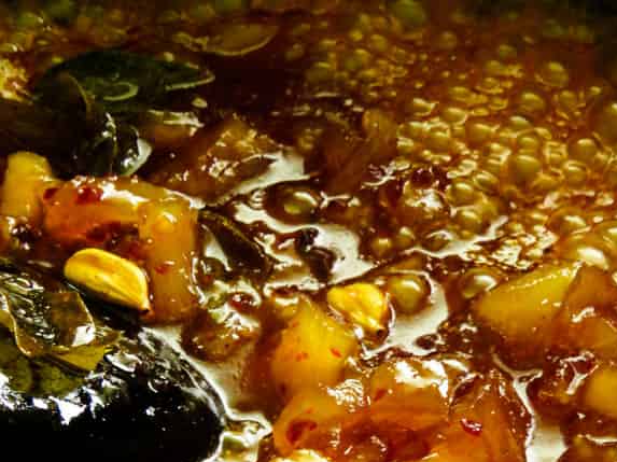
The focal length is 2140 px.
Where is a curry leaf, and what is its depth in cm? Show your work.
Pixel: (126, 79)
Edge pixels: (44, 77), (212, 79)
Apparent span = √((212 - 44)² + (79 - 77)²) = 168 px
Actual span ≈ 3.1 cm
Depth = focal length · actual span / apparent span = 2140 · 3.1 / 168 = 39.5 cm
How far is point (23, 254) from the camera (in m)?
0.360
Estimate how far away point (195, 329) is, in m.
0.353
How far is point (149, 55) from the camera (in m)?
0.401
